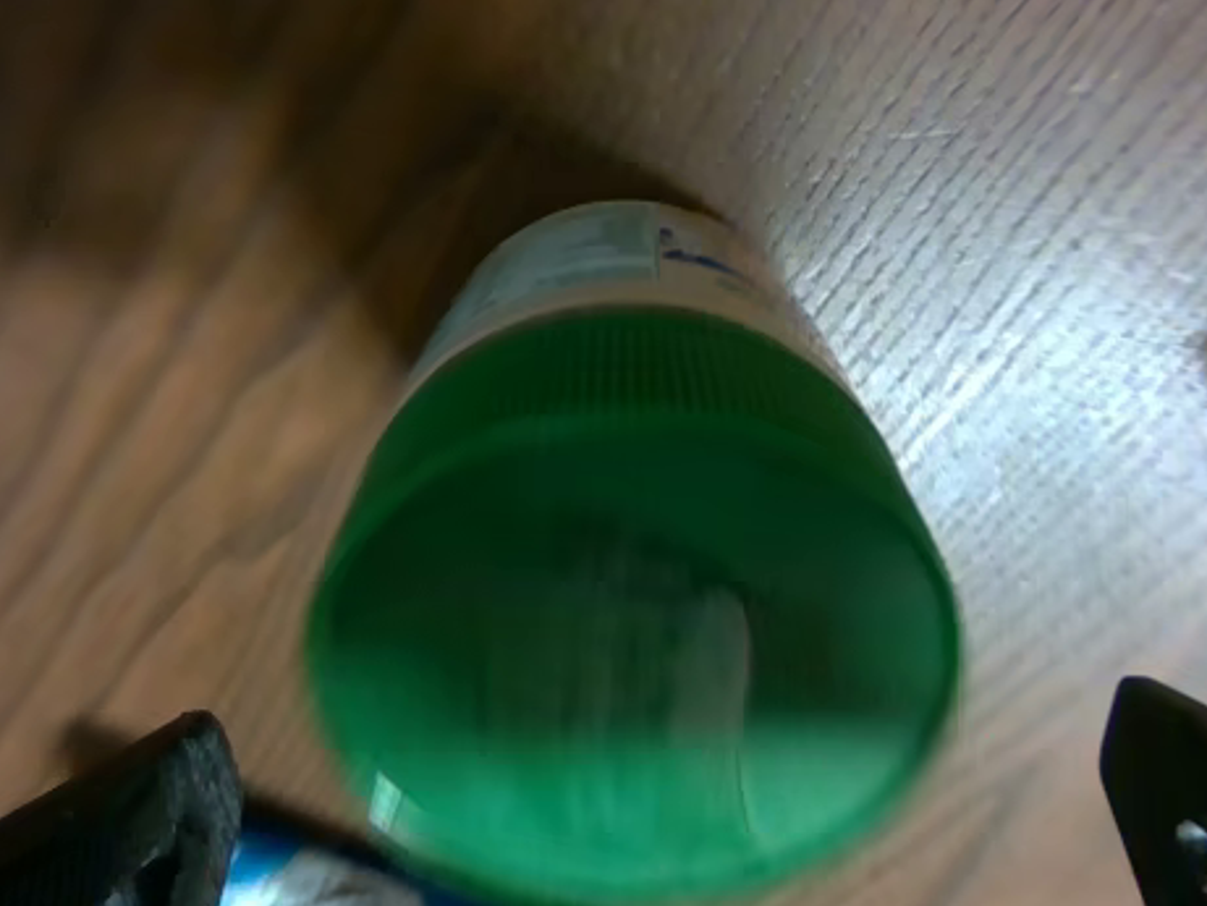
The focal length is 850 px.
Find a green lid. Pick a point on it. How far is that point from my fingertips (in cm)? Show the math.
Where the fingertips would meet: at (650, 774), depth ~ 9.5 cm
Green lid: at (640, 640), depth ~ 7.9 cm
Ahead = object depth - fingertip depth = 7.9 - 9.5 = -1.6 cm
Right of the fingertips ~ -0.1 cm
Down from the fingertips ~ -1.8 cm
Distance = sqrt(ahead**2 + right**2 + down**2) = sqrt((-1.6)**2 + (-0.1)**2 + (-1.8)**2) = 2.4 cm
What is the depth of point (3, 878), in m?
0.063
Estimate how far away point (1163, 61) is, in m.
0.136
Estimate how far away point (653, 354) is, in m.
0.080
